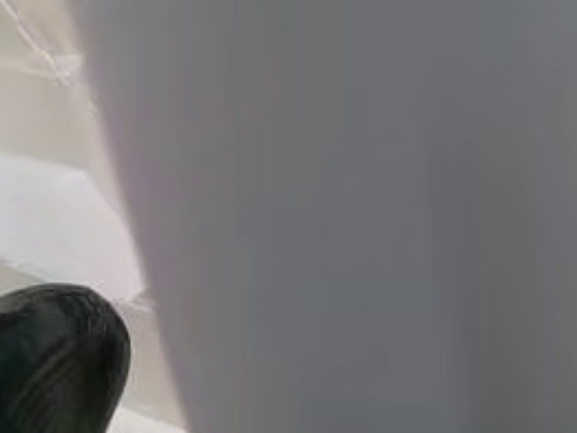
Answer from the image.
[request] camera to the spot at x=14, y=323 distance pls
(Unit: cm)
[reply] 7.7
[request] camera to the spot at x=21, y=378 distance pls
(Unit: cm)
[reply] 7.4
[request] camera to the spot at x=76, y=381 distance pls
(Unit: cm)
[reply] 8.0
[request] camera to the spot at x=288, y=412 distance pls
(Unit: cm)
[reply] 6.1
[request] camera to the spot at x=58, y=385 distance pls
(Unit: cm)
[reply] 7.7
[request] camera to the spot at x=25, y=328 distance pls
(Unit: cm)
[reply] 7.7
